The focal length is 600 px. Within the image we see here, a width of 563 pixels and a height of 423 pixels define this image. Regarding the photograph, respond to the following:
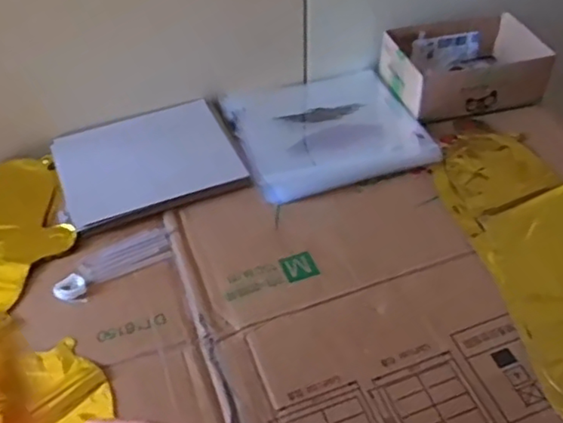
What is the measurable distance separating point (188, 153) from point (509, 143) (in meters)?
0.40

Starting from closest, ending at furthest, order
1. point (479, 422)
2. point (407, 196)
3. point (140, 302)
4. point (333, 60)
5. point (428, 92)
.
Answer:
1. point (479, 422)
2. point (140, 302)
3. point (407, 196)
4. point (428, 92)
5. point (333, 60)

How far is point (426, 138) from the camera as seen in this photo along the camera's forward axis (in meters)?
0.74

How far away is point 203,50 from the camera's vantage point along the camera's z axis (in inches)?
30.92

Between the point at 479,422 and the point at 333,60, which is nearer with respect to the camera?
the point at 479,422

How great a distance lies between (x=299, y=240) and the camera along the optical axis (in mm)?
643

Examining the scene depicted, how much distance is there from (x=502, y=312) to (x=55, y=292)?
43.2cm

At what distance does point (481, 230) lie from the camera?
2.133ft

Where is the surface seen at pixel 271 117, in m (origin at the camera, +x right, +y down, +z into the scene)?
(-0.013, -0.122, 0.786)

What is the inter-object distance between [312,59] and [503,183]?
31.4 cm

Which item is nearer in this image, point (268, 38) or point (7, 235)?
point (7, 235)

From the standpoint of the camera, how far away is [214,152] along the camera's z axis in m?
0.73

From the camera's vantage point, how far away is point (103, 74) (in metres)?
0.74

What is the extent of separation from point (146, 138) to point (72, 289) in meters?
0.23

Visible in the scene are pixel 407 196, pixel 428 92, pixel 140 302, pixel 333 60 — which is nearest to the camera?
pixel 140 302

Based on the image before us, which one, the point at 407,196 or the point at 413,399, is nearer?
the point at 413,399

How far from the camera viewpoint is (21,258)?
0.62 metres

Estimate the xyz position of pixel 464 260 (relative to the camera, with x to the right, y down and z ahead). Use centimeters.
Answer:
(18.8, 5.1, 61.9)

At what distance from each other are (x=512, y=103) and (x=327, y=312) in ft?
1.45

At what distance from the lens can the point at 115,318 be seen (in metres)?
0.58

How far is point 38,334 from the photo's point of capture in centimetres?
55.7

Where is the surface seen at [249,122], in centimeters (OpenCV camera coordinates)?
(-4.1, -11.3, 77.1)

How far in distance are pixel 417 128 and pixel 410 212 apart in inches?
5.88
